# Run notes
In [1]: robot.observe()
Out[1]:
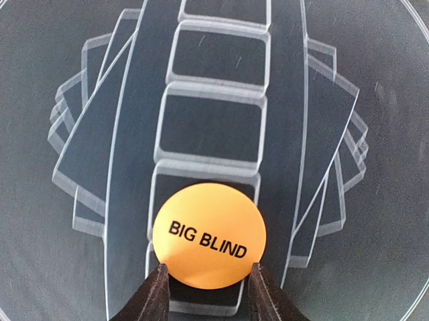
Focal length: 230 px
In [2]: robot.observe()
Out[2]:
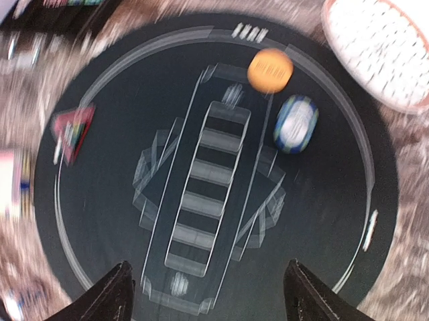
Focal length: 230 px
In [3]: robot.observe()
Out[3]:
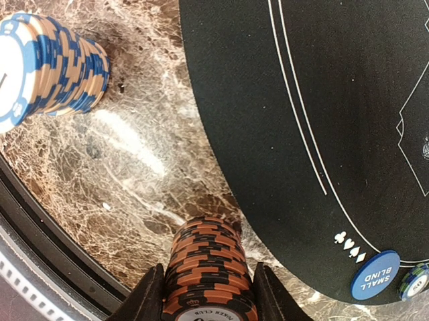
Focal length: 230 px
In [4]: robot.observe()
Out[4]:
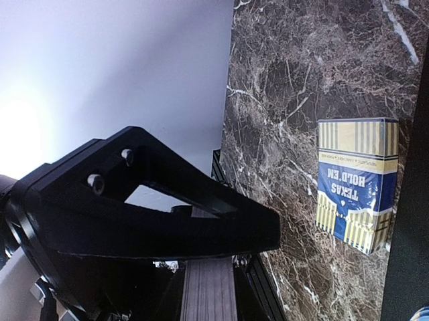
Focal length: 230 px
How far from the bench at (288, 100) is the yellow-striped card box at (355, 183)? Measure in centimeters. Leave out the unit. 13.9
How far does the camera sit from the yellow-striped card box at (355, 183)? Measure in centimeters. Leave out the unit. 13.3
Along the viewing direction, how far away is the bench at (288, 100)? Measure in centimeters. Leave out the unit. 24.3
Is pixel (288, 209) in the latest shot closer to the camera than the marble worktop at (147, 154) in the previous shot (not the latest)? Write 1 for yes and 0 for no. 0
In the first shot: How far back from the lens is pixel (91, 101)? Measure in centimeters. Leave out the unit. 9.8
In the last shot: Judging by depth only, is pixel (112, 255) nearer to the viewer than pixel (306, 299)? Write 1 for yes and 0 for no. 1
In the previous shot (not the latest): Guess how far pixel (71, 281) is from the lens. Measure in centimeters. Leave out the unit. 14.1
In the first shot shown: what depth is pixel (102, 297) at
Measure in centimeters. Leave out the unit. 9.5
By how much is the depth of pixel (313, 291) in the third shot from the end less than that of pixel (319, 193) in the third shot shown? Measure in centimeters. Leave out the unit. 5.2
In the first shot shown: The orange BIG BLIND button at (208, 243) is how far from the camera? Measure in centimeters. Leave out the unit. 9.1
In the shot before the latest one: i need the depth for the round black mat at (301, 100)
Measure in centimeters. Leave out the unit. 10.5
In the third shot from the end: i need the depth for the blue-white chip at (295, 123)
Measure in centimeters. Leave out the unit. 22.3
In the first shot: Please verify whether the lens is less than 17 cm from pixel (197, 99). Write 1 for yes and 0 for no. 1
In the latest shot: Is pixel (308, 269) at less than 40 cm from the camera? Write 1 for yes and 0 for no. 1
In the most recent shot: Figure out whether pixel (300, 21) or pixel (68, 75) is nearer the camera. pixel (300, 21)
